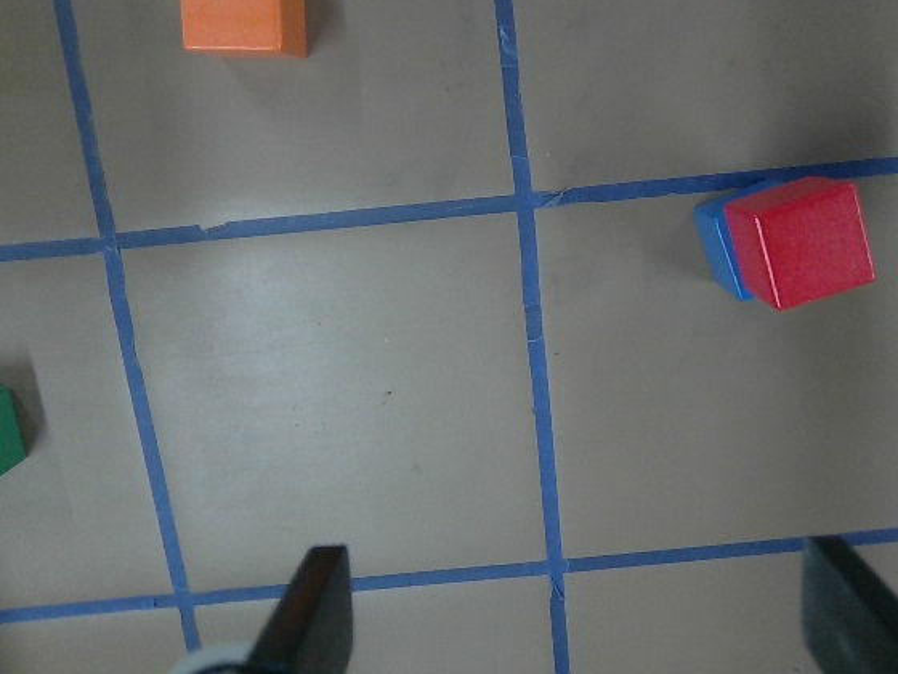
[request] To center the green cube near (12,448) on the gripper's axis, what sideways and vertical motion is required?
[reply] 32 centimetres left, 7 centimetres down
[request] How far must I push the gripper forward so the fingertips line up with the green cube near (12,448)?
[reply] 29 centimetres
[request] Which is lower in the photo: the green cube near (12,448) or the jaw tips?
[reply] the jaw tips
